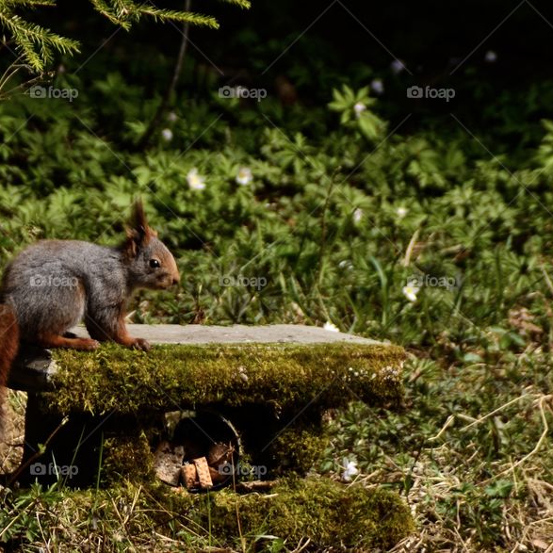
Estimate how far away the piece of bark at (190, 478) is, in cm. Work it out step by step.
Edge pixels: (188, 462), (190, 489)
Actual span: about 10.8 cm
Span in the image = sqrt((190 - 188)^2 + (489 - 462)^2) = 27 px
Focal length: about 1090 px
Depth = focal length * actual span / span in the image = 1090 * 10.8 / 27 = 436.0 cm
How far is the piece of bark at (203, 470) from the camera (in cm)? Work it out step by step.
Edge pixels: (200, 457), (206, 489)
Actual span: about 12.8 cm
Span in the image = sqrt((206 - 200)^2 + (489 - 457)^2) = 33 px
Depth = focal length * actual span / span in the image = 1090 * 12.8 / 33 = 422.8 cm
